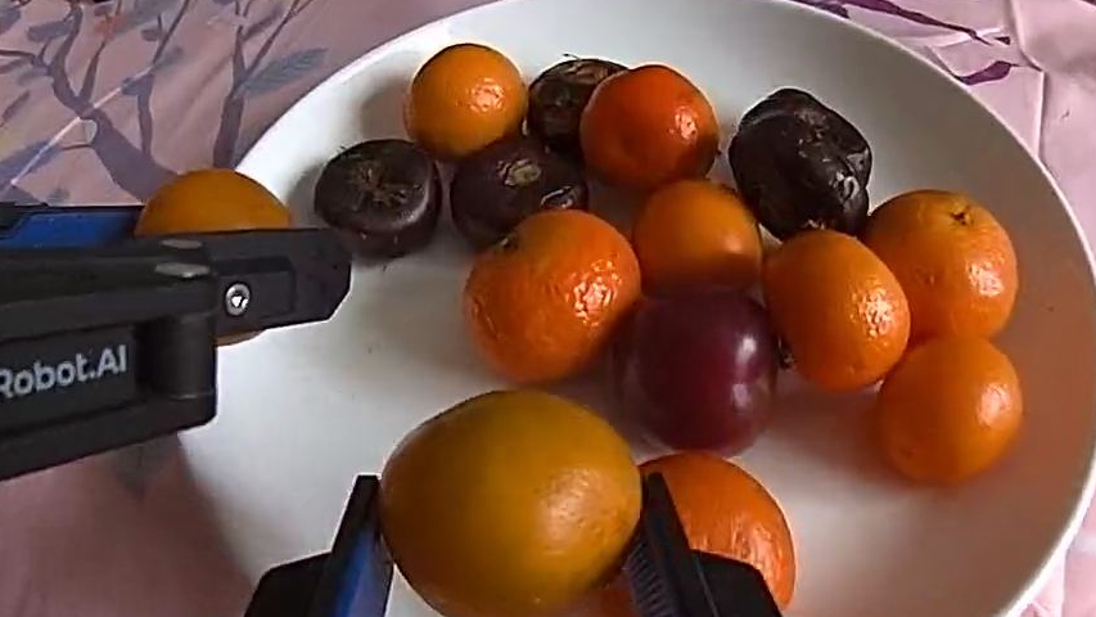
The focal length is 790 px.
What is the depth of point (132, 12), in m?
0.41
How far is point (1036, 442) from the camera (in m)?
0.16
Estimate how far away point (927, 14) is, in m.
0.30
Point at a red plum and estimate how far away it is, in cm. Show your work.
Position in the image: (698, 369)
Endpoints: (615, 351), (776, 382)
Span in the image = sqrt((776 - 615)^2 + (382 - 351)^2) = 164 px
True span ≈ 3.7 cm
Depth = focal length * true span / span in the image = 790 * 3.7 / 164 = 17.8 cm
